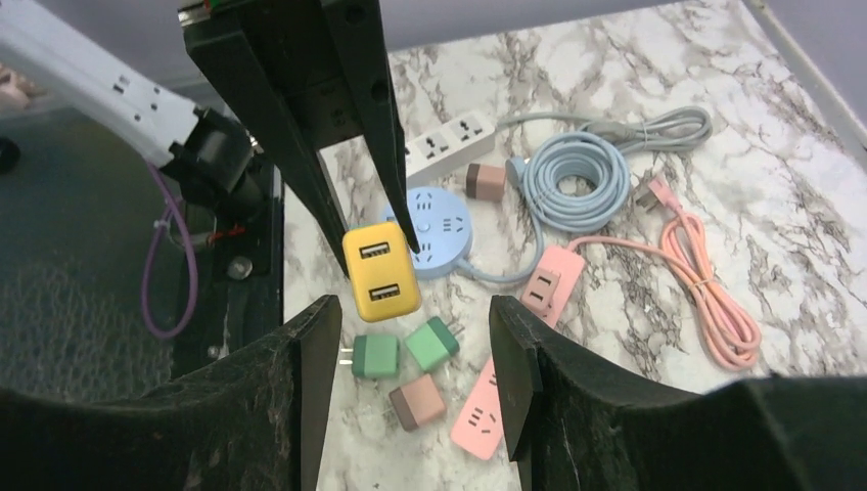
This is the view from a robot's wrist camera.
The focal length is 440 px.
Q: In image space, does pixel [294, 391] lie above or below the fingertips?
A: Below.
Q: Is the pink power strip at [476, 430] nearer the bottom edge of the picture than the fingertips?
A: Yes.
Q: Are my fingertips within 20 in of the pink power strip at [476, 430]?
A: Yes.
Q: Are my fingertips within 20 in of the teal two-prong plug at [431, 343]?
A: Yes.
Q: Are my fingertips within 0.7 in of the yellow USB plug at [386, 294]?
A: No.
